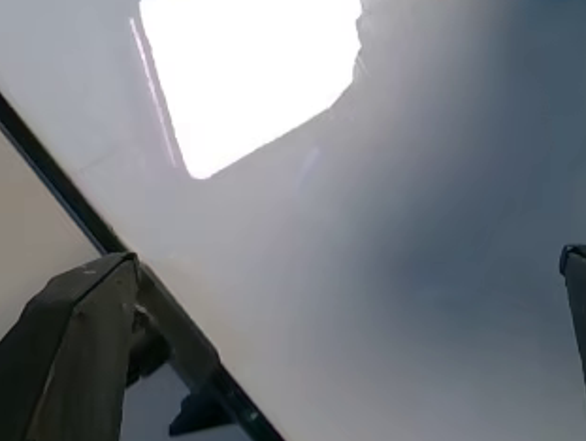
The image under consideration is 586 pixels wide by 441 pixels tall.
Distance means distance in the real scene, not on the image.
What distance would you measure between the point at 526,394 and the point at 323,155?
3.27 inches

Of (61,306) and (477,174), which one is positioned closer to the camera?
(61,306)

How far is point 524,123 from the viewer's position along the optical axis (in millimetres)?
225

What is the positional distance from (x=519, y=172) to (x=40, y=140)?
0.133 m

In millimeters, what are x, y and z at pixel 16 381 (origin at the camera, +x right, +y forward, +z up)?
(-32, 85, -19)

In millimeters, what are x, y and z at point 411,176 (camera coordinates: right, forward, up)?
(33, 207, 12)

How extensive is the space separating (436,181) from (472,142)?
19 millimetres

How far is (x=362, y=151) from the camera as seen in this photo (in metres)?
0.205

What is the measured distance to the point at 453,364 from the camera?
19.0 centimetres

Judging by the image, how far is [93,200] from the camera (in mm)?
179

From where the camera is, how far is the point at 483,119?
0.221m

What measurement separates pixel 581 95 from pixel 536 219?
0.161ft

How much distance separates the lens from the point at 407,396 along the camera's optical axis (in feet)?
0.602

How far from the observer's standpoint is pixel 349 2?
22.1 cm

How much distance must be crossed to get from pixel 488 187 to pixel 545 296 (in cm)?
3.5

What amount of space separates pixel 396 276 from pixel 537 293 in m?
0.043

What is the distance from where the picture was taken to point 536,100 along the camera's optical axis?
22.9 centimetres

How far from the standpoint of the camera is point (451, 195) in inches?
8.20

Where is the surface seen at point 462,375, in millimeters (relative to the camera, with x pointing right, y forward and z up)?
(44, 190, -40)
